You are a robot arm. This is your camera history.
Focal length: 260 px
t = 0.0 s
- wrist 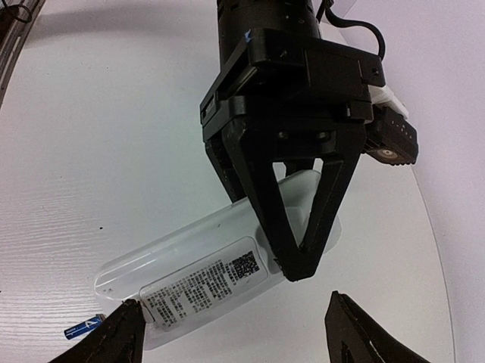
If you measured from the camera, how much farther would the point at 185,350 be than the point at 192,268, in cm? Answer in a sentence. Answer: Depth difference is 11.1 centimetres.
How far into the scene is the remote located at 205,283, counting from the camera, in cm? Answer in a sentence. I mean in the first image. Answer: Its depth is about 10.6 centimetres.
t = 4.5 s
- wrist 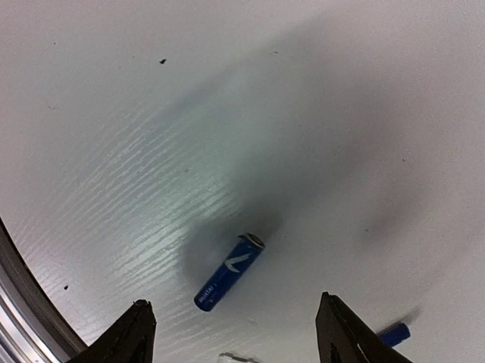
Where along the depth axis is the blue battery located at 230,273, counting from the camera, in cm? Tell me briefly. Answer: Somewhere near 10.8 centimetres.
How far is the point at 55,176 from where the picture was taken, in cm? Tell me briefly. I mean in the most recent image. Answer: Approximately 11.7 centimetres.
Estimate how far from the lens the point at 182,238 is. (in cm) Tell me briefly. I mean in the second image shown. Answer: Roughly 11.6 centimetres from the viewpoint.
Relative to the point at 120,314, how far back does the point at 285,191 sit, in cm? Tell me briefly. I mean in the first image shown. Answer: 5.0 centimetres behind.
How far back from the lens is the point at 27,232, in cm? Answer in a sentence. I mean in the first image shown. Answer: The camera is 20.5 centimetres from the point at 27,232.
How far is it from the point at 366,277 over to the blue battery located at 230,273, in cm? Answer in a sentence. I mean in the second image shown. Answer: That's roughly 6.8 centimetres.
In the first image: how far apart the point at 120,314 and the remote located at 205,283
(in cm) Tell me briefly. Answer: Close to 4.0 centimetres.
